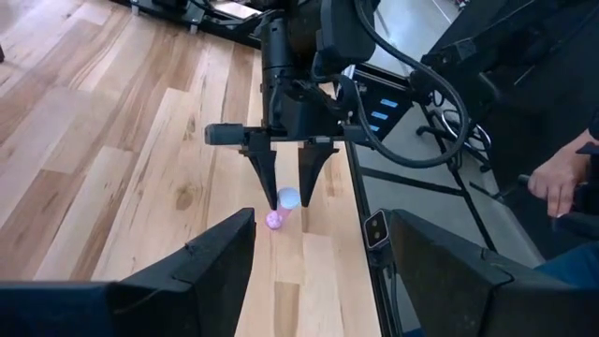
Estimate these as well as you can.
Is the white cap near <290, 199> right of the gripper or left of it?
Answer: Left.
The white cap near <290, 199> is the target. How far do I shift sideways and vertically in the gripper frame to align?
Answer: Left 0.024 m, then down 0.099 m.
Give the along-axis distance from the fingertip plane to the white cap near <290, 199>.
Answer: 0.228 m.
